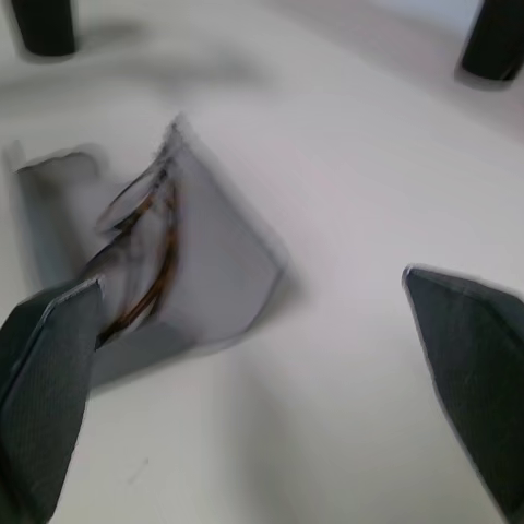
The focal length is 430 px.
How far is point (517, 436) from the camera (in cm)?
6.4
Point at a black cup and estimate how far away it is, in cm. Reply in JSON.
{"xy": [45, 21], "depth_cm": 41.8}
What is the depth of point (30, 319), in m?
0.070
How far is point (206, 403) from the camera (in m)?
0.183
